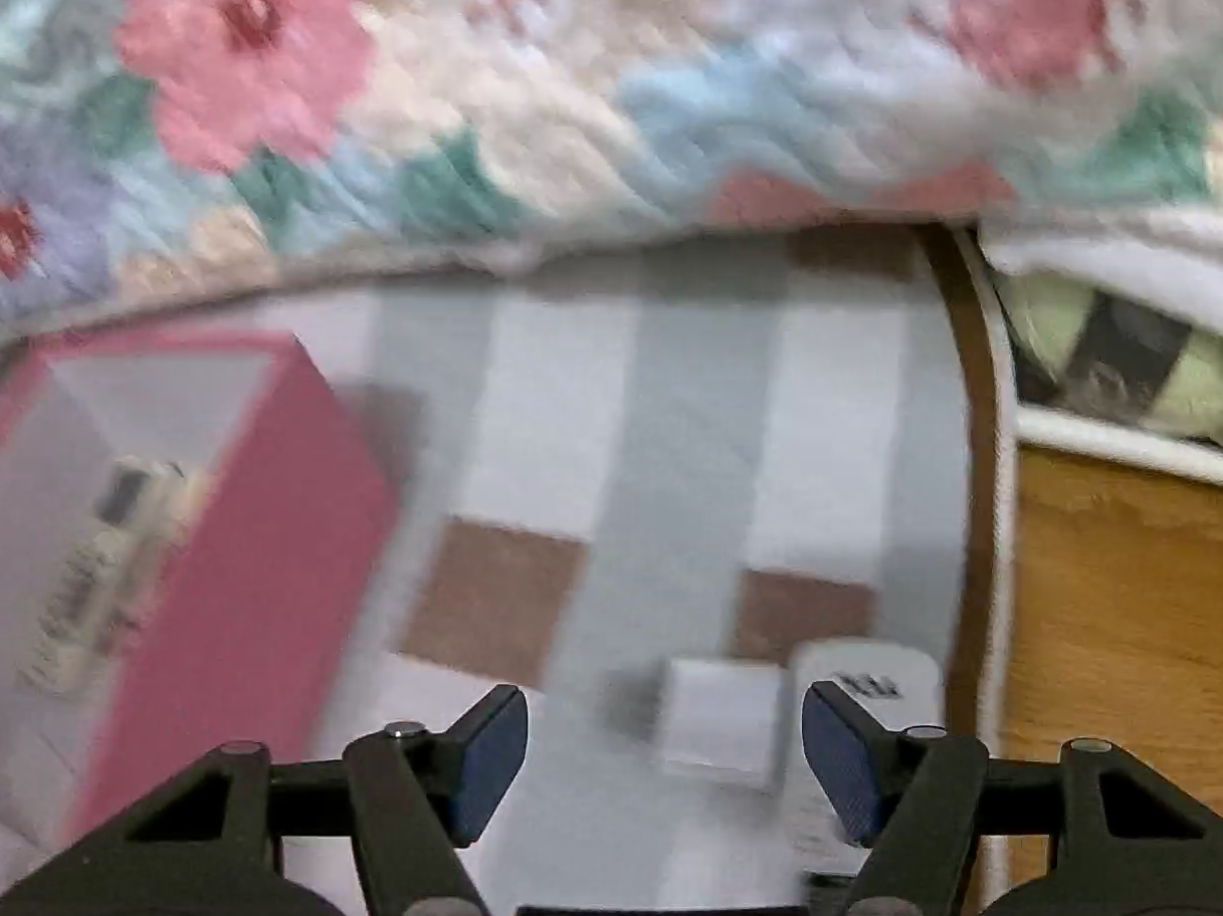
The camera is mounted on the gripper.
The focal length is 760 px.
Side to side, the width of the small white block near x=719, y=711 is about 4.0 cm.
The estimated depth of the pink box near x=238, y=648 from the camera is 23.1 cm.
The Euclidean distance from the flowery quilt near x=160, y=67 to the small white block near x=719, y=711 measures 37.2 cm.
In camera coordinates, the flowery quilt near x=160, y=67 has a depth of 24.0 cm.
